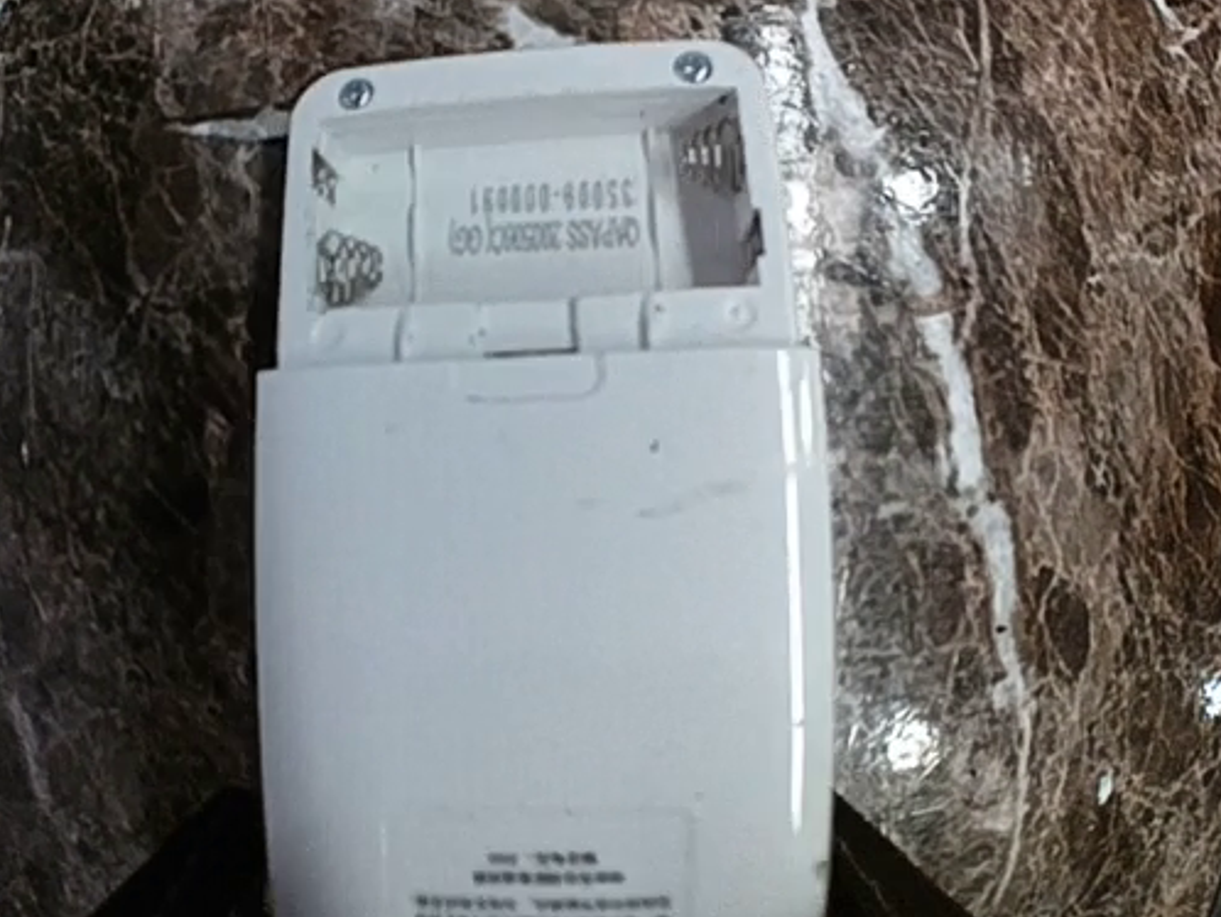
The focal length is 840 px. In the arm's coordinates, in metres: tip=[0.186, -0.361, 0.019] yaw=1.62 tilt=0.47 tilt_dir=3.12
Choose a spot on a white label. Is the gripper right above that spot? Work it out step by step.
White label: at (530, 888)
Going straight down, the gripper lands at: (521, 828)
Offset right in the image: about 0.000 m
Offset up in the image: about 0.000 m
Image right, in the arm's axes = (cos(yaw), sin(yaw)) = (cos(1.62), sin(1.62)) = (-0.049, 0.999)
Image up, in the arm's axes = (-sin(yaw), cos(yaw)) = (-0.999, -0.049)
Move = offset right * image right + offset up * image up = 0.000 * (-0.049, 0.999) + 0.000 * (-0.999, -0.049) = (0.000, 0.000) m
Target = tip + move = (0.186, -0.361) + (0.000, 0.000) = (0.186, -0.361) m
Distance to move = sqrt(0.000^2 + 0.000^2) = 0.000 m
Lined up (within 0.02 m)? 0.000 < 0.02, so yes
